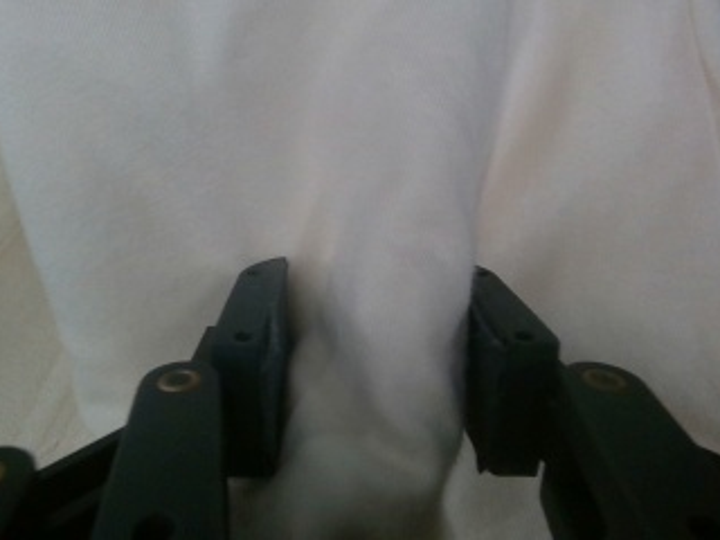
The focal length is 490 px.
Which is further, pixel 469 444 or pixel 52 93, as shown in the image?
pixel 52 93

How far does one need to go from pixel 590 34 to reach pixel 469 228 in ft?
0.219

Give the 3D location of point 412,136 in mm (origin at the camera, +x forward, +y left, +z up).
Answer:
(108, -11, 29)

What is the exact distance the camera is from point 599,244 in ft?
0.351

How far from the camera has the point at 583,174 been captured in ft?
0.369

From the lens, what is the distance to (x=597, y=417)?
0.064 m

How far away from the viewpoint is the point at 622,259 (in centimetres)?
10.6

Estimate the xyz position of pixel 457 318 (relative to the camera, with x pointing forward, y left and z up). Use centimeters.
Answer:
(9.0, -1.7, -0.9)

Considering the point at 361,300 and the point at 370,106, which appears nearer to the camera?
the point at 361,300

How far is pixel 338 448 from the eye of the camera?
8.8 centimetres

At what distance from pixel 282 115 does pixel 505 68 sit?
5.5 centimetres

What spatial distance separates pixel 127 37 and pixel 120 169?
39 mm

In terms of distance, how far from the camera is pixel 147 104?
0.111m

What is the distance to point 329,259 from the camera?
0.099m

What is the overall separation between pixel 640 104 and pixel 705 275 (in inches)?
1.70

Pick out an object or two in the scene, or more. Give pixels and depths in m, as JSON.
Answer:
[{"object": "cloth", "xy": [347, 145], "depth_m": 0.110}]

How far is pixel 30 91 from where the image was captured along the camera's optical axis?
0.126 metres
